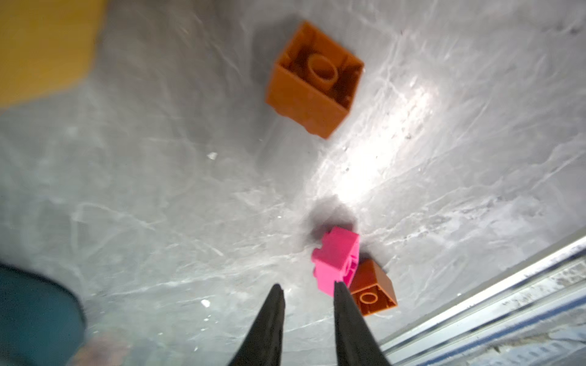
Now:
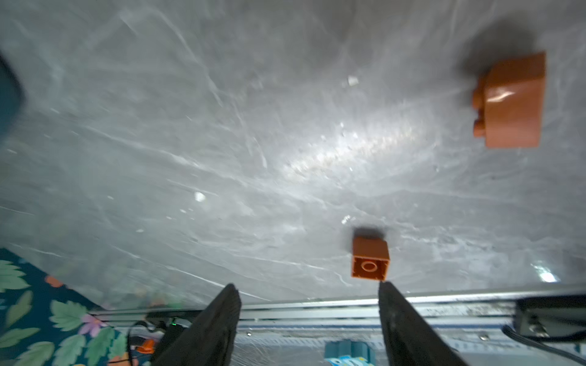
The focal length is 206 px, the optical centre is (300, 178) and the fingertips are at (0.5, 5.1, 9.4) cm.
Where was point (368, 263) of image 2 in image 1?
[364, 295]
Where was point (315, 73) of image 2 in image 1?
[186, 169]
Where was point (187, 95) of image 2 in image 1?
[137, 239]
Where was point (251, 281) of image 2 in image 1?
[304, 353]
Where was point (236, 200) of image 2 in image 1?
[229, 292]
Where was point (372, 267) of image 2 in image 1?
[372, 296]
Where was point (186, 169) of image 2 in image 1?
[180, 288]
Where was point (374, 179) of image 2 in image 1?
[306, 212]
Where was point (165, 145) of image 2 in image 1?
[156, 279]
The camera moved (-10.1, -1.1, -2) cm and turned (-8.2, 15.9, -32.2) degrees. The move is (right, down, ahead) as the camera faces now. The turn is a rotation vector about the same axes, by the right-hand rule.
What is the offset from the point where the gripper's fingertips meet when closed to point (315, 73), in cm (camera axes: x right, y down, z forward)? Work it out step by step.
In image 1: (186, 169)
Lens distortion: small
Corrected for the turn = (186, 169) rotated by (8.2, -15.9, 32.2) degrees = (131, 40)
Disparity in x = 131 - 315 = -184 px
Pixels from centre = 131 - 300 = -169 px
Depth = (focal length * move right - pixels from centre * move ahead) / disparity = (206 * (-10.1) - (-169) * (-2)) / (-184) = (-2080.6 - 338) / (-184) = -2418.6 / (-184) = 13.1 cm
Right of the camera ≈ 1.0 cm
Down from the camera ≈ -6.3 cm
Offset = (right, down, depth) - fingertips = (1.0, -6.3, 13.1) - (0.5, 5.1, 9.4) = (0.5, -11.4, 3.7) cm
Between the fingers? no
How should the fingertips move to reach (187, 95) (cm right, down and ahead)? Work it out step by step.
In image 1: (137, 239)
Lens distortion: small
Corrected for the turn = (137, 239) rotated by (8.2, -15.9, 32.2) degrees = (13, 77)
Disparity in x = 13 - 187 = -174 px
Pixels from centre = 13 - 300 = -287 px
Depth = (focal length * move right - pixels from centre * move ahead) / disparity = (206 * (-10.1) - (-287) * (-2)) / (-174) = (-2080.6 - 574) / (-174) = -2654.6 / (-174) = 15.3 cm
Right of the camera ≈ -8.5 cm
Down from the camera ≈ -5.8 cm
Offset = (right, down, depth) - fingertips = (-8.5, -5.8, 15.3) - (0.5, 5.1, 9.4) = (-9.0, -10.9, 5.9) cm
Between the fingers? no
